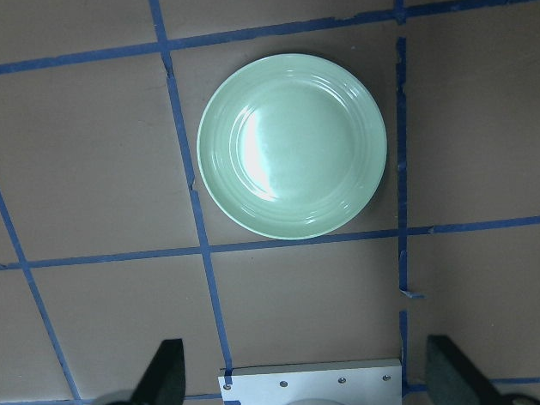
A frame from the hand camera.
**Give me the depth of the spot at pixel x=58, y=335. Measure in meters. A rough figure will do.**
roughly 0.56 meters

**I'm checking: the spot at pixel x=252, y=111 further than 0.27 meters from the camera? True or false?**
true

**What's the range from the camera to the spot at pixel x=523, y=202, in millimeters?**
roughly 450 millimeters

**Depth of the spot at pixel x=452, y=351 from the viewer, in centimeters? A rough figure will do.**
roughly 13 centimeters

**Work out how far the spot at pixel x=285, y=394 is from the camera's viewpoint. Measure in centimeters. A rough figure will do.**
roughly 55 centimeters

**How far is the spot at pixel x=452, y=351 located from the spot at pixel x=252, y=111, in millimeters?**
roughly 337 millimeters

